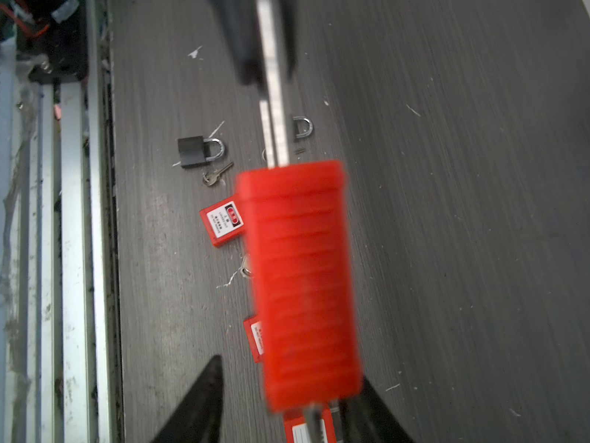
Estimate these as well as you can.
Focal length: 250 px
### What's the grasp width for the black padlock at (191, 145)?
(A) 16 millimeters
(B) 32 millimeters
B

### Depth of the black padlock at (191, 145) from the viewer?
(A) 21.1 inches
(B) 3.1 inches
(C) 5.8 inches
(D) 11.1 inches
D

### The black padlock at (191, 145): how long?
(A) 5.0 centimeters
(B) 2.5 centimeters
A

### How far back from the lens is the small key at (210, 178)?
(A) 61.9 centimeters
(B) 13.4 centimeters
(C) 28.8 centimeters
C

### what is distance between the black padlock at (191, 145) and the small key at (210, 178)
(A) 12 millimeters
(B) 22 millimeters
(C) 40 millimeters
C

